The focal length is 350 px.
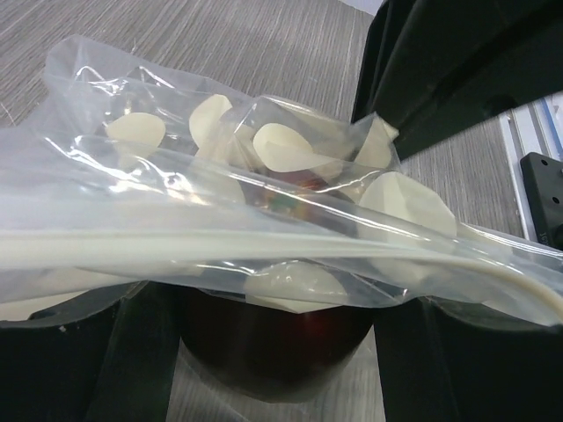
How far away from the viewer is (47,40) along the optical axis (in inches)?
8.78

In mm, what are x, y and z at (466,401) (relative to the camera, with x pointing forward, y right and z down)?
(68, 37, 38)

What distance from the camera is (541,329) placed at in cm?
4.6

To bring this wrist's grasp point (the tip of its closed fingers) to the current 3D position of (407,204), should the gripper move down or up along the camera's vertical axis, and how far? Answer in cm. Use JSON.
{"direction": "up", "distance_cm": 1.9}

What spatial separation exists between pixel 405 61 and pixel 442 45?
12 mm

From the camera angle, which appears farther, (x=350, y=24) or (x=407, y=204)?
(x=350, y=24)

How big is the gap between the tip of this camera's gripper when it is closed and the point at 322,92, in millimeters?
168

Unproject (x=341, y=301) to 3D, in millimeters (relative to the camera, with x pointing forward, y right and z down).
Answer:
(91, 16, 23)

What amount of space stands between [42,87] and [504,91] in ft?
0.771

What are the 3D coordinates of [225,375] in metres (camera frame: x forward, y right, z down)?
(0.109, -0.018, 0.052)

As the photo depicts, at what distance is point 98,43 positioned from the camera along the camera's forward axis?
9.16 inches

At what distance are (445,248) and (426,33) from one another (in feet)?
0.188

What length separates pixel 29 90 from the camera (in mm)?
200

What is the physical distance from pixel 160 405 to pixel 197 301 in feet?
0.116

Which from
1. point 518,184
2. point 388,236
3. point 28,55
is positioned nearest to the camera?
point 388,236

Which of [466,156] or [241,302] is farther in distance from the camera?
[466,156]

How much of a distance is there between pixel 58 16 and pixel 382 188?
26.5cm

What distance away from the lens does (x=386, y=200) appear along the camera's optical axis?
0.092 m

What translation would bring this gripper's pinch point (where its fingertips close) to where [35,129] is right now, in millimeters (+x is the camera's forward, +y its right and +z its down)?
(35, -131, -61)

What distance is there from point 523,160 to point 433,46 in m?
0.258

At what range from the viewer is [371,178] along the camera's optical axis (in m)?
0.099

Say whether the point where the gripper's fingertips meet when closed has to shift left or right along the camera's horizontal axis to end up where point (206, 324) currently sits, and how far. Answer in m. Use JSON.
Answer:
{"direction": "left", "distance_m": 0.021}

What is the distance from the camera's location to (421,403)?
0.086 meters

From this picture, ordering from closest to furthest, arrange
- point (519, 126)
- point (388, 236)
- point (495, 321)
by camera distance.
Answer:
point (495, 321) → point (388, 236) → point (519, 126)

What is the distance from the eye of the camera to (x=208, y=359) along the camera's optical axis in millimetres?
110

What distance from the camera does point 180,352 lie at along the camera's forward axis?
0.499ft

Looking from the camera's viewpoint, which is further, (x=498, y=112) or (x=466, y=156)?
(x=466, y=156)
